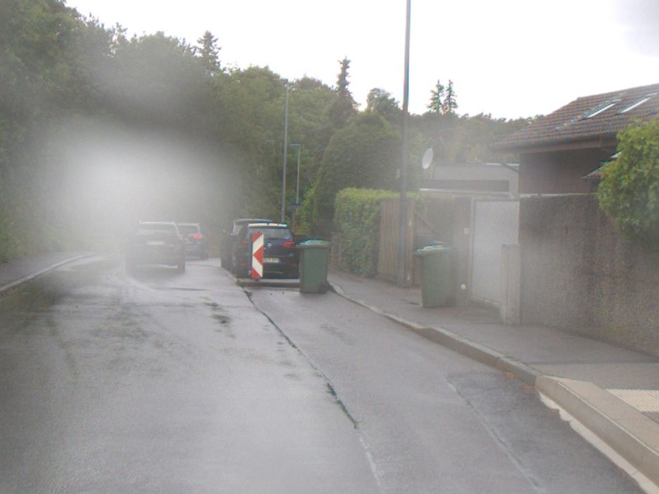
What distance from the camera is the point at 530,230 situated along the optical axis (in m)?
17.9

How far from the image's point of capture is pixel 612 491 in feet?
23.1

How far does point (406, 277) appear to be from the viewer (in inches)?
1043

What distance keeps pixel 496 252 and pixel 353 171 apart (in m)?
17.6

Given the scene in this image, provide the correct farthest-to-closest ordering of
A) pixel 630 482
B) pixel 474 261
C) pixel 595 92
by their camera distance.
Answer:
pixel 595 92 → pixel 474 261 → pixel 630 482

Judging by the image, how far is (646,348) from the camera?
44.5ft

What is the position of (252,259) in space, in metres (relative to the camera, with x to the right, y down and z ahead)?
(-1.81, 0.28, 27.71)

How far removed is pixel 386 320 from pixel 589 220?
444cm

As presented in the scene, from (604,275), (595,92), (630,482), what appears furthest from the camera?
(595,92)

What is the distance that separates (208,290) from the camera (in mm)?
27895

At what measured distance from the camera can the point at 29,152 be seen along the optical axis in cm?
4412

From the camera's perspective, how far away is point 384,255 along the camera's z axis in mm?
29544

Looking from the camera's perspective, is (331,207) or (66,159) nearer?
(331,207)

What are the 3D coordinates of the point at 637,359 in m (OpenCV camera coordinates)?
(3.19, 1.10, 12.58)

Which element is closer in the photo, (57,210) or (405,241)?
(405,241)

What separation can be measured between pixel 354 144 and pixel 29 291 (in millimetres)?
16141

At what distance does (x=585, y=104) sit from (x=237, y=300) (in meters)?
22.9

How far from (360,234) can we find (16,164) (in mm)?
15545

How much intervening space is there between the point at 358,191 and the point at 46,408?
78.3ft

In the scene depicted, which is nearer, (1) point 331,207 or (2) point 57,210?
(1) point 331,207

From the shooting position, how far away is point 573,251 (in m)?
16.0

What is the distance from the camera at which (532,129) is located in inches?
1677

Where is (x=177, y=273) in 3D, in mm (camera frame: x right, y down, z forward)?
(-3546, 598, 27727)
